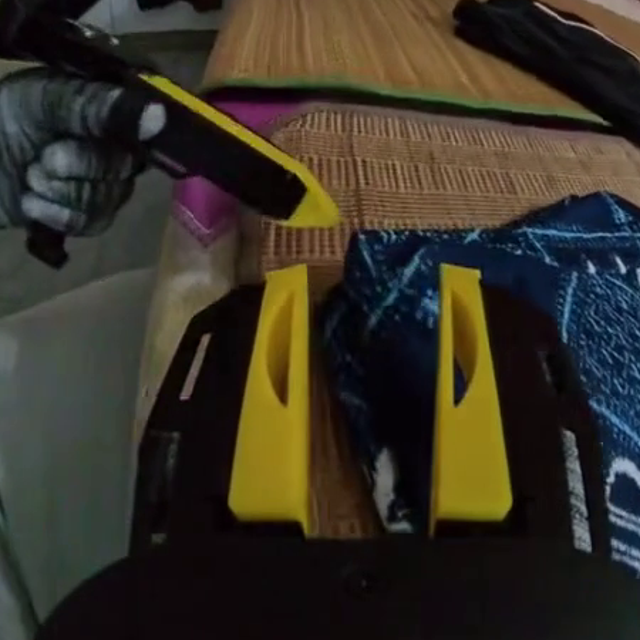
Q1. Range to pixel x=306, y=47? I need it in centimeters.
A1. 36.7

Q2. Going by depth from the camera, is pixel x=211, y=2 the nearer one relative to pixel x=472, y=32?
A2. no

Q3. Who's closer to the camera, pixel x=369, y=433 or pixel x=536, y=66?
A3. pixel x=369, y=433

